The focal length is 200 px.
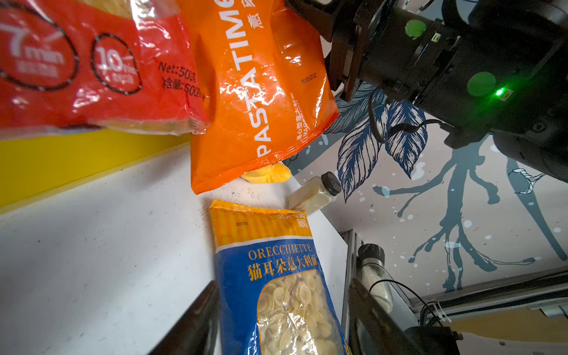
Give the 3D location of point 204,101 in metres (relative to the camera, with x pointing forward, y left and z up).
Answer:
(0.151, 0.059, 0.050)

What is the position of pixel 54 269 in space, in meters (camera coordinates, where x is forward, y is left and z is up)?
(0.153, 0.174, -0.069)

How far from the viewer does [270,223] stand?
0.291 meters

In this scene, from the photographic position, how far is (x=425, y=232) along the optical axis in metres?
0.502

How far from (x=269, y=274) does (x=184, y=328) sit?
0.187m

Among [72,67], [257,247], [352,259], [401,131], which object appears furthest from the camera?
[352,259]

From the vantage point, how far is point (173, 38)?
11.1 centimetres

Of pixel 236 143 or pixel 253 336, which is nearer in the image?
pixel 236 143

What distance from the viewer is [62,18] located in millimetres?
66

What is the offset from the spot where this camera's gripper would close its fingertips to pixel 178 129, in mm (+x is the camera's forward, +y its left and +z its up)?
(34, 66, 77)

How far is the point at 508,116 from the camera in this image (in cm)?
13.7

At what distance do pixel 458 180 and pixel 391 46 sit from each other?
0.418m

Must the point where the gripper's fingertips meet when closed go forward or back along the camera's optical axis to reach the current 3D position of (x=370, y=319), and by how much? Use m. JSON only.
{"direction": "back", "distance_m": 0.025}

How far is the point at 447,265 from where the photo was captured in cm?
51.5

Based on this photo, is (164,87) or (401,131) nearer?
(164,87)

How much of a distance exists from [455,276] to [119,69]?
736 mm

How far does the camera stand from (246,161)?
0.581ft

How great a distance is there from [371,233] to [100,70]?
2.003ft

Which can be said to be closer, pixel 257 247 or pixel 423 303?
pixel 257 247

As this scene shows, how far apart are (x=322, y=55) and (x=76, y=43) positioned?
0.169 m

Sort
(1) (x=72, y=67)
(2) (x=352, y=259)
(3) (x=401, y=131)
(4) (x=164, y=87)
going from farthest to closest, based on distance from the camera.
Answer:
(2) (x=352, y=259) > (3) (x=401, y=131) > (4) (x=164, y=87) > (1) (x=72, y=67)

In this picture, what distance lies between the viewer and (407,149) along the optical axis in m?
0.444

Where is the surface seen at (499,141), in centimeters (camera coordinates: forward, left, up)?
(17.2, -18.7, 2.6)

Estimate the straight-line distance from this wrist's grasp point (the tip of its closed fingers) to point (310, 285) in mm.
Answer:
206

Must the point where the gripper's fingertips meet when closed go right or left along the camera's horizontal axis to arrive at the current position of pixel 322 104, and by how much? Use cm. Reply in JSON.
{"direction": "right", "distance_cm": 3.9}

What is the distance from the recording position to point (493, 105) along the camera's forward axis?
0.138 meters

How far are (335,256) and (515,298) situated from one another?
0.419 metres
